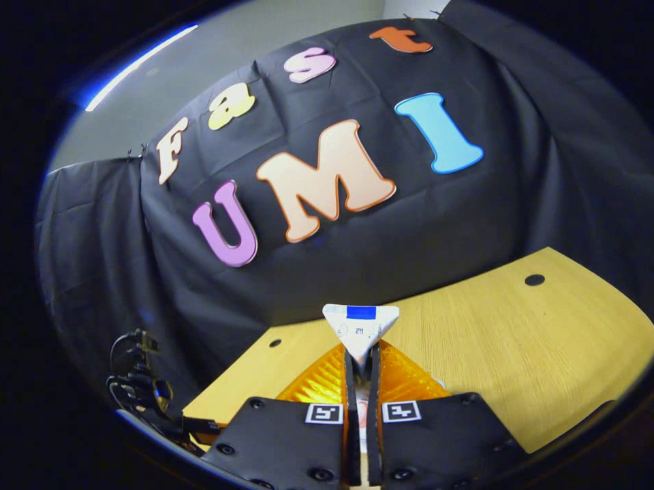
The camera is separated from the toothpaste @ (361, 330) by 124 millimetres.
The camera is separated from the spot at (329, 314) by 140 millimetres.
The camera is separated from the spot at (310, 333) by 666 millimetres.
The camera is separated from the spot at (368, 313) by 135 millimetres.
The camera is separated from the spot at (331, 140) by 654 millimetres.
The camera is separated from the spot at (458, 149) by 519 millimetres.
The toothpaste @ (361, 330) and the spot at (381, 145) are 661 millimetres apart.
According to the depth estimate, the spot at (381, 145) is 613 millimetres from the camera.
